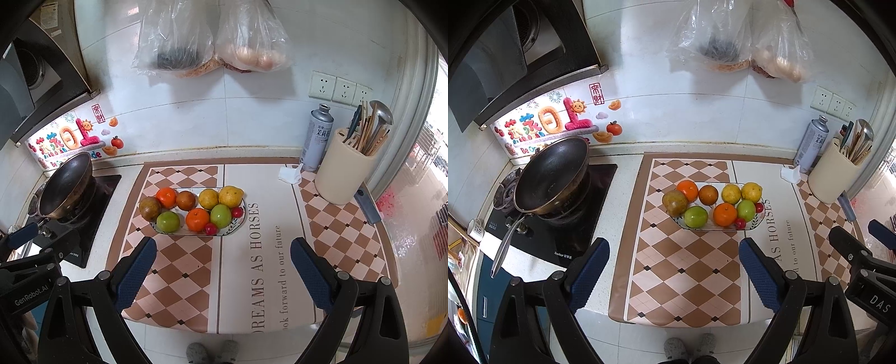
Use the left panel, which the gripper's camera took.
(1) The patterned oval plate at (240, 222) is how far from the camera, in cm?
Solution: 43.6 centimeters
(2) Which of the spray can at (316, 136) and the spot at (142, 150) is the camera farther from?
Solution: the spot at (142, 150)
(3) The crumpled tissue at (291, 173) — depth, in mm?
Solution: 558 millimeters
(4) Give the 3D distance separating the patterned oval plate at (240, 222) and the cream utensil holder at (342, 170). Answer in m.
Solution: 0.320 meters
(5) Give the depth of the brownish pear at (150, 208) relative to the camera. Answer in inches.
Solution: 16.3 inches
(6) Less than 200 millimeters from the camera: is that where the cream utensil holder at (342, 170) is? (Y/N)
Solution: N
